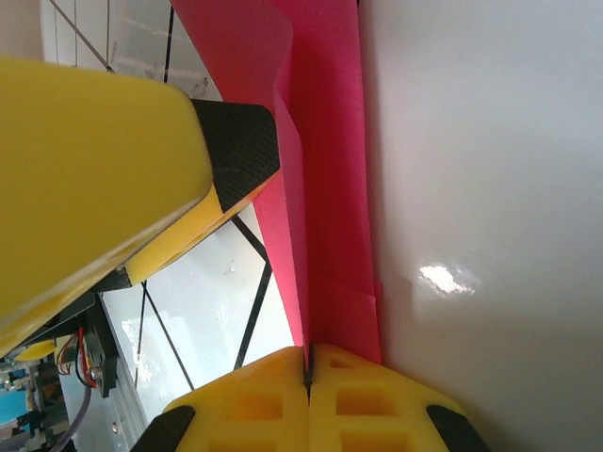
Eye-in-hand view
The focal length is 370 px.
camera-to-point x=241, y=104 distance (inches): 3.5
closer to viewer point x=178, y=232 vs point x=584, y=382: point x=584, y=382
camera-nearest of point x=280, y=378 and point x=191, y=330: point x=280, y=378
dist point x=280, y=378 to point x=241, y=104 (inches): 2.4
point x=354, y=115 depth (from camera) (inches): 3.0
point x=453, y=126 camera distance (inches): 2.5
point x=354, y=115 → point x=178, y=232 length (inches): 2.2
